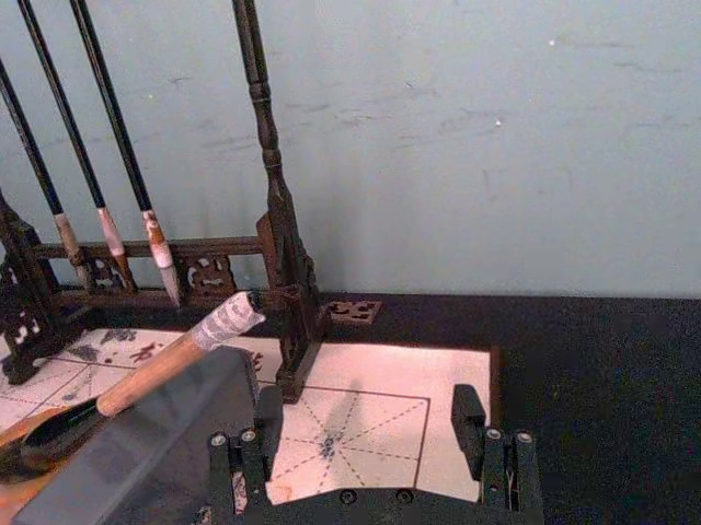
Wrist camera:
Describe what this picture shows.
Brushes with dark handles hang from a carved dark wooden stand on a black surface, with a pale sheet marked with grid lines below, a blurry wooden-handled object at the lower left, and black gripper fingers in the foreground.
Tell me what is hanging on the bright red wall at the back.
The wall is actually a pale blue-grey rather than bright red, and nothing is hanging on it.
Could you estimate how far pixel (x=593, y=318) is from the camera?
Approximately 341mm.
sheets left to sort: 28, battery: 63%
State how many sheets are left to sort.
28 sheets
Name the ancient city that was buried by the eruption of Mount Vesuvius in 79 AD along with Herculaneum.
Pompeii
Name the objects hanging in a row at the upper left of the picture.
They are long-handled calligraphy brushes.
